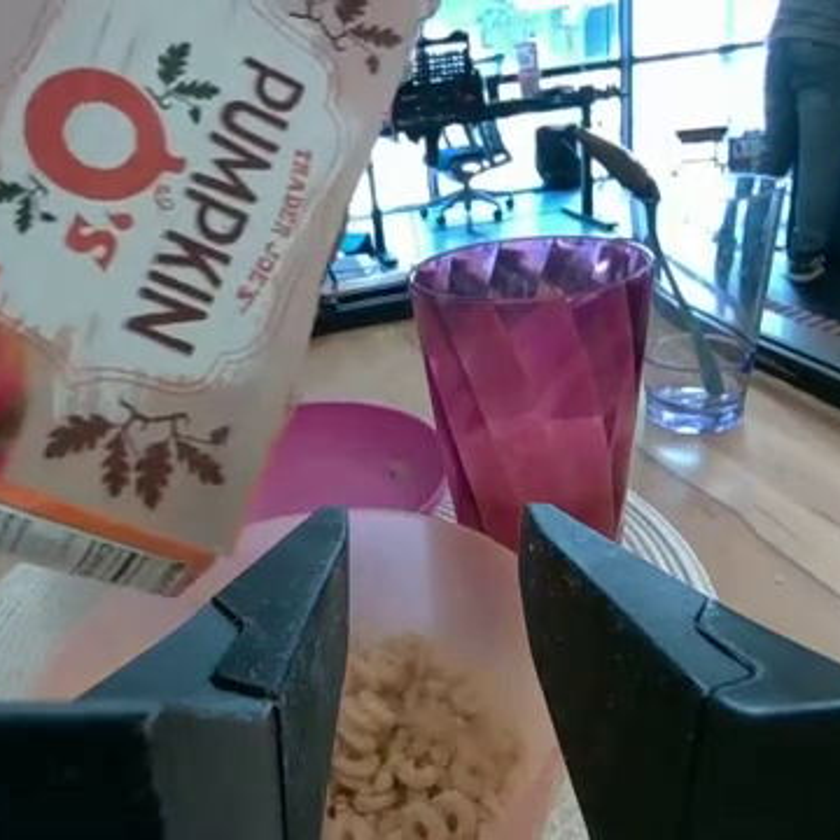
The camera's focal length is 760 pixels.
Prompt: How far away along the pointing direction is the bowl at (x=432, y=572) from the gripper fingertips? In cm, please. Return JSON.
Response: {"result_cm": 15.4}

